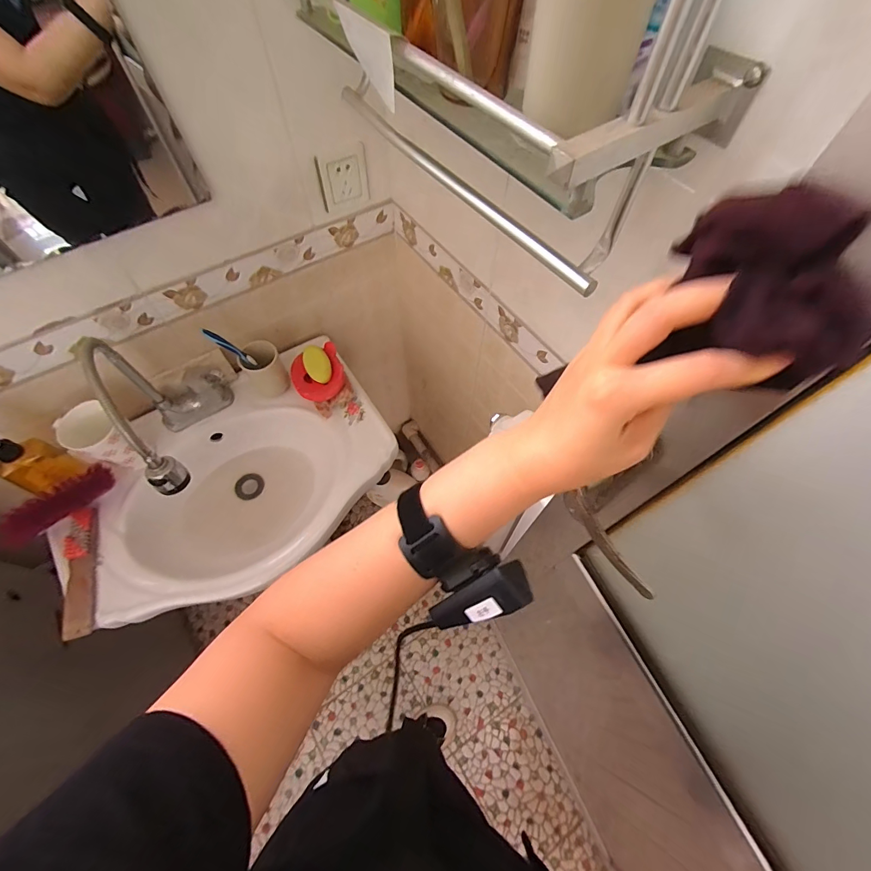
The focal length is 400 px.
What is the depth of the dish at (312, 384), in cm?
80.8
